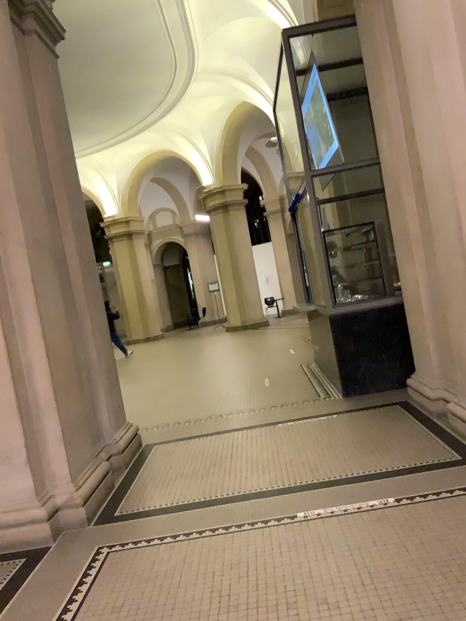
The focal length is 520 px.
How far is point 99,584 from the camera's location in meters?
2.71

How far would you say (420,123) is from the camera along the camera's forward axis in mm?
3775

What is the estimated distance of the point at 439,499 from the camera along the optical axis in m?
2.98

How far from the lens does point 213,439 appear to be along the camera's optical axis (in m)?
4.94

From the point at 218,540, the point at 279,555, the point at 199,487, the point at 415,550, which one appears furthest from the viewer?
the point at 199,487

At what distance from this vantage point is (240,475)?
391cm

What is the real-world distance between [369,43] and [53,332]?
355 cm

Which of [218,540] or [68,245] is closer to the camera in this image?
[218,540]

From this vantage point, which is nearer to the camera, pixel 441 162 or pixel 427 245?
pixel 441 162

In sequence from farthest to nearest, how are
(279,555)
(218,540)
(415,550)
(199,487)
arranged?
(199,487) → (218,540) → (279,555) → (415,550)

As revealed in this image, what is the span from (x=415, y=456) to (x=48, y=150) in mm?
3842

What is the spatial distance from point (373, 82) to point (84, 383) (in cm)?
364

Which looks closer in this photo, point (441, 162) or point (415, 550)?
point (415, 550)

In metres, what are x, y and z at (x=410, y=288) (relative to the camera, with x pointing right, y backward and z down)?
(1.64, -4.76, -0.14)

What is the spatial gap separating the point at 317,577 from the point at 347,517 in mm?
635

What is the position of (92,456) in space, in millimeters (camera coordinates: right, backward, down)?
(-1122, -4156, 1224)

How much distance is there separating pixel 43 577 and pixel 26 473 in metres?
0.80

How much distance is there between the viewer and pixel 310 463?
3.90 m

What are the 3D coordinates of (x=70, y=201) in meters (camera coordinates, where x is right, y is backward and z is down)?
(-1.50, -4.82, -0.95)

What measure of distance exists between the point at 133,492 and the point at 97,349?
1.38m

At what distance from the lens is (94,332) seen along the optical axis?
187 inches

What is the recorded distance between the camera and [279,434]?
4.75m

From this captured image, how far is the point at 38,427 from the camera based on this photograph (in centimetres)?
354
